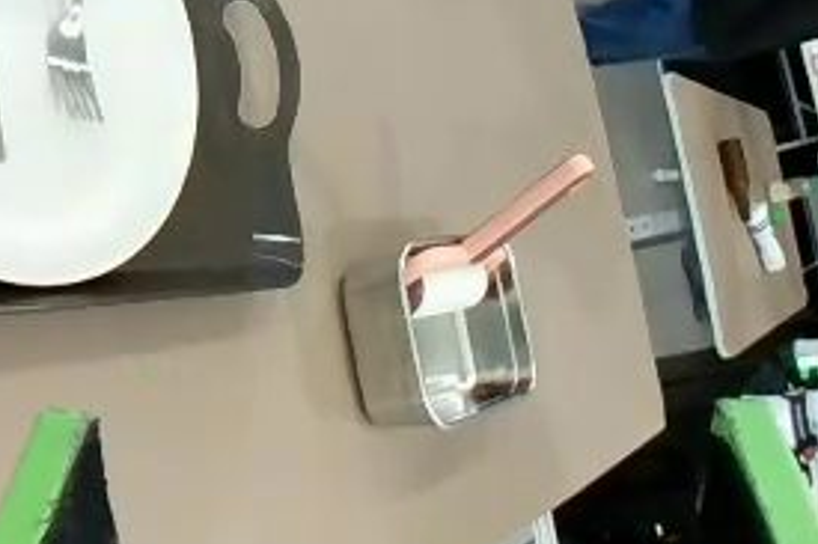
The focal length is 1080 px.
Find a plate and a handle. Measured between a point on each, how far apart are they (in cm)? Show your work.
Plate: pixel (75, 197), depth ≈ 50.5 cm
Handle: pixel (578, 167), depth ≈ 72.7 cm
Difference in the image plane ≈ 27.9 cm
Depth difference = 72.7 - 50.5 = 22.2 cm
Total distance = sqrt(difference in the image plane^2 + depth difference^2) = sqrt(27.9^2 + 22.2^2) = 35.7 cm
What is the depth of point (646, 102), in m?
2.288
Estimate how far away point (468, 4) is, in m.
1.029
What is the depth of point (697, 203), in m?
2.176
